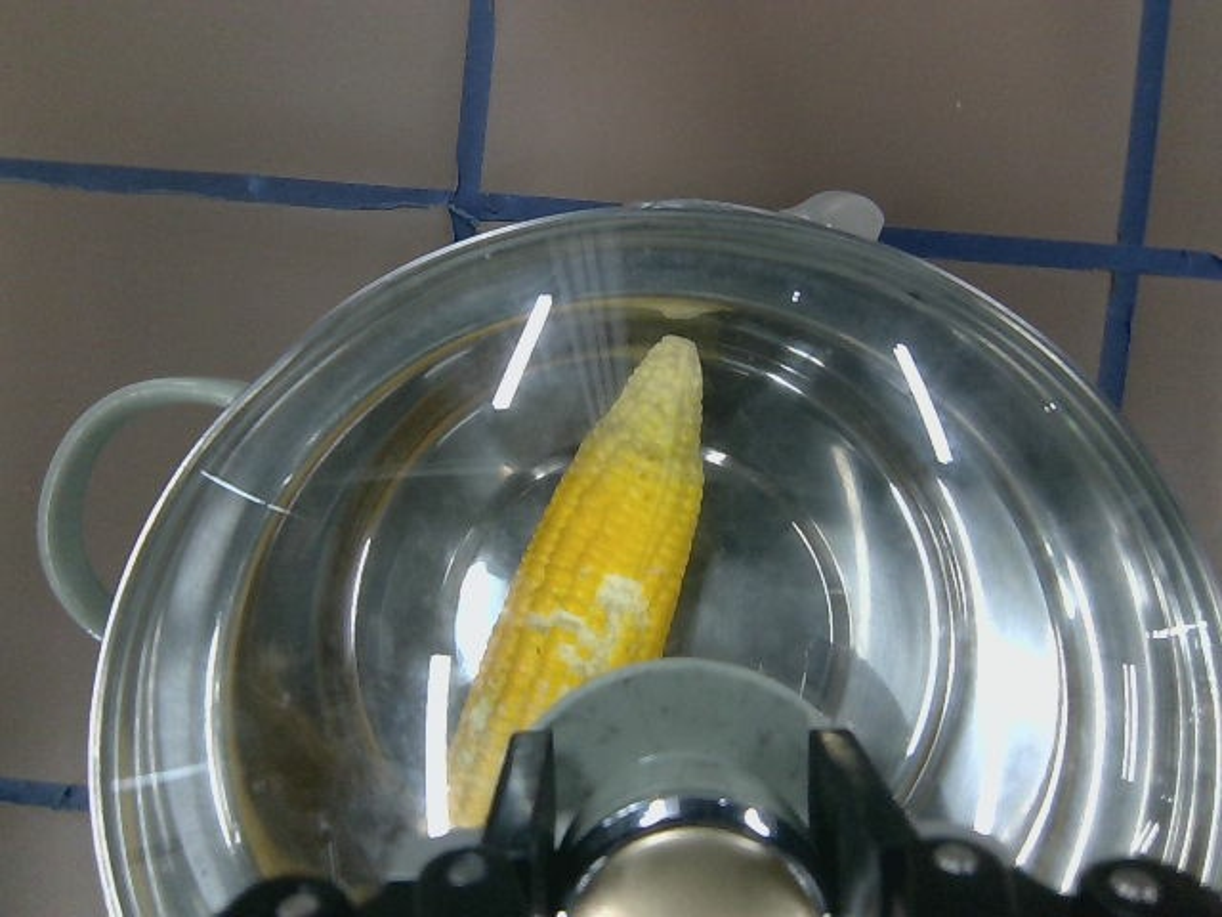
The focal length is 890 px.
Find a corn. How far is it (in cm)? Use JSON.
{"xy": [592, 574], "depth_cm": 23.8}
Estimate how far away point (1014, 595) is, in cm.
23.5
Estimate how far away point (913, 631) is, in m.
0.281
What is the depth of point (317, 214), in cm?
32.9
